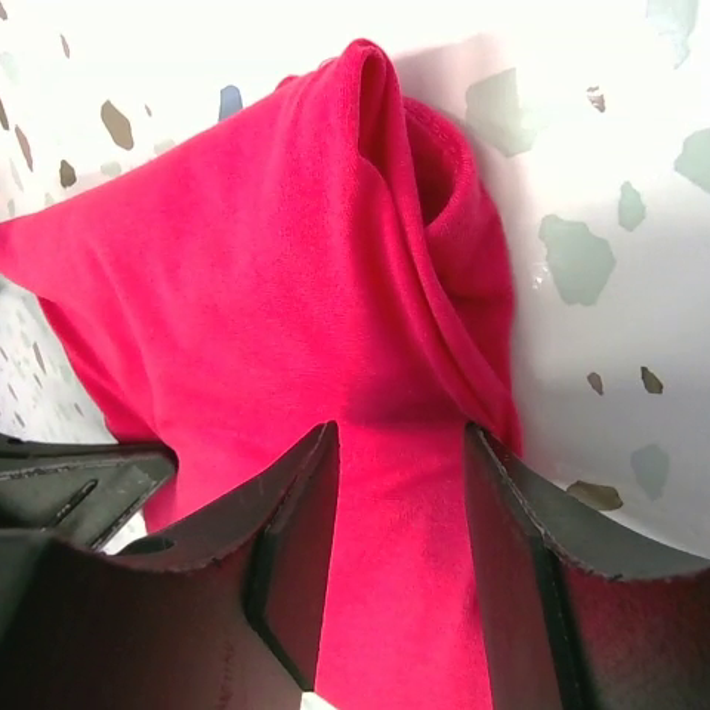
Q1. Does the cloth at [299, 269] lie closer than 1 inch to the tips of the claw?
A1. no

